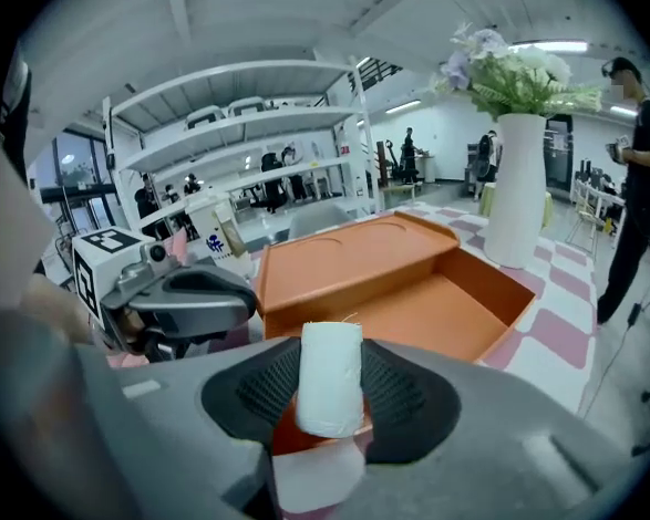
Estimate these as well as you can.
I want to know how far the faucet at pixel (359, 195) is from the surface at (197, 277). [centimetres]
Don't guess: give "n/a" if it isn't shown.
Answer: n/a
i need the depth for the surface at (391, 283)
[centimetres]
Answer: 20.4
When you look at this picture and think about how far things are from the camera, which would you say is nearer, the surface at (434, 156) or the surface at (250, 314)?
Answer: surface at (250, 314)
